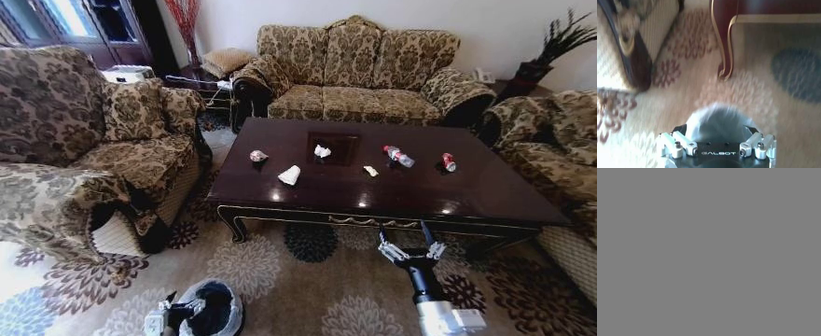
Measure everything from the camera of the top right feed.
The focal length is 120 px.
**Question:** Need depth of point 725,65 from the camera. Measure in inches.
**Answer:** It's roughly 29.8 in from the lens.

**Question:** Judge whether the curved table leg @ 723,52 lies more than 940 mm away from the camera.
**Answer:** no

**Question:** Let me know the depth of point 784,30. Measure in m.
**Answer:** 1.001 m.

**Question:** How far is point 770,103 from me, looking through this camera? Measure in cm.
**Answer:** About 69.8 cm from the camera.

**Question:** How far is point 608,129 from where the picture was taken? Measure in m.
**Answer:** 0.699 m or so.

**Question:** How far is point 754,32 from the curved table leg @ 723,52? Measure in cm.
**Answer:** 47.8 cm

